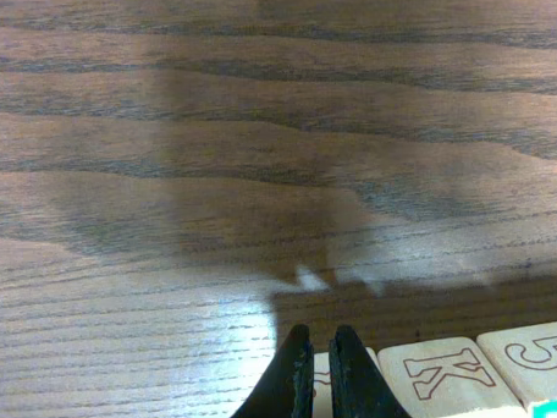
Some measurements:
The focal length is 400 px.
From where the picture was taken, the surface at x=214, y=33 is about 9.9 cm away.
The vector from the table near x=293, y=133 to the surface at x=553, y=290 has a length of 9.0 cm.
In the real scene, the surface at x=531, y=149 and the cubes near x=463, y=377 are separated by 6.3 cm, point to point.
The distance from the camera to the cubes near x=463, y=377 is 9.8 cm.
